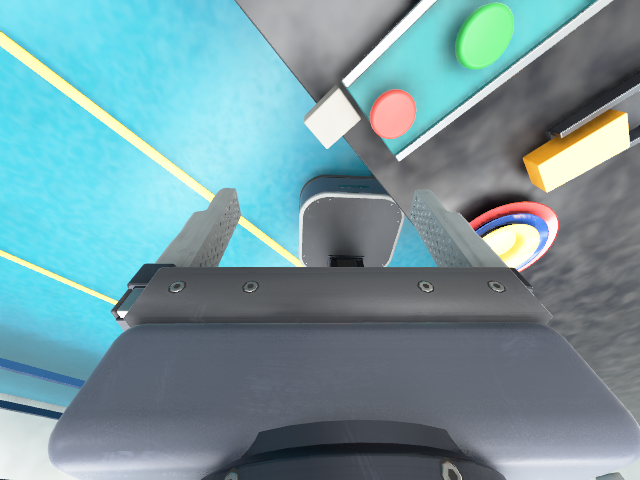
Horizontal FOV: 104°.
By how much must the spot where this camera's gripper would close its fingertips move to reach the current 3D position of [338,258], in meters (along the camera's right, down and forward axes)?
(0.088, 0.116, 1.081)

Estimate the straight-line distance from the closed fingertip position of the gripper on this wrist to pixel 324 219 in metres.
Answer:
0.956

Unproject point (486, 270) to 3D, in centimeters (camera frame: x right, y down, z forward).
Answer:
(5.2, 1.0, 7.9)

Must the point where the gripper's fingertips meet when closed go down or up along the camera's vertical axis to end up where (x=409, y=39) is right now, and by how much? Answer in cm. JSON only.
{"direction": "up", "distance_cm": 16.0}

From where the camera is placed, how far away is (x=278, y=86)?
1.013m

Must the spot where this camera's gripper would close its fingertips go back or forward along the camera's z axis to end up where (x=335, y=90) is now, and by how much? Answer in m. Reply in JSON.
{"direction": "forward", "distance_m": 0.095}

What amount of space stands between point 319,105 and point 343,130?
1.43 inches

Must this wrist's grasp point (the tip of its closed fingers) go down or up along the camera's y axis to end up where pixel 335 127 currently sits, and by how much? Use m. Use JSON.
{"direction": "up", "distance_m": 0.100}

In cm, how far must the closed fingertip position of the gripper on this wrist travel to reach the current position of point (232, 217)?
5.8

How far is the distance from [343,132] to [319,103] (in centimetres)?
4.0

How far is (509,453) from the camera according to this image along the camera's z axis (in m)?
0.044

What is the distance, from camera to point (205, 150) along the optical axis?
1.158 metres

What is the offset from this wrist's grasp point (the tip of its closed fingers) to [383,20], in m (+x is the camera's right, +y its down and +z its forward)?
(0.058, -0.191, 0.085)

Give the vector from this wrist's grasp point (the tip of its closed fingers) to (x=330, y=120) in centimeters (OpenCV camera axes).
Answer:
(0.8, -10.6, 11.1)

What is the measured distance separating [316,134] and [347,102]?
46 millimetres

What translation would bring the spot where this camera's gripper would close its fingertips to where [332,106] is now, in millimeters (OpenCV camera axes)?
(9, -116, 103)

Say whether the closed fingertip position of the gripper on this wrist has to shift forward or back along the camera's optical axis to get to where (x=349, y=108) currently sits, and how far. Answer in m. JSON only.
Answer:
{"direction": "forward", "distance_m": 0.104}

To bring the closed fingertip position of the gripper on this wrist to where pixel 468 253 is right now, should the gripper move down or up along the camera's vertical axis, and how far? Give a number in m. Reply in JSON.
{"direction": "down", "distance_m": 0.030}

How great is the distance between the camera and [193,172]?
122.0 centimetres

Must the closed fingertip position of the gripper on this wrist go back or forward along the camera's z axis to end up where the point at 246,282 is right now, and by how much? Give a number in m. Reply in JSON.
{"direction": "back", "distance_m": 0.089}
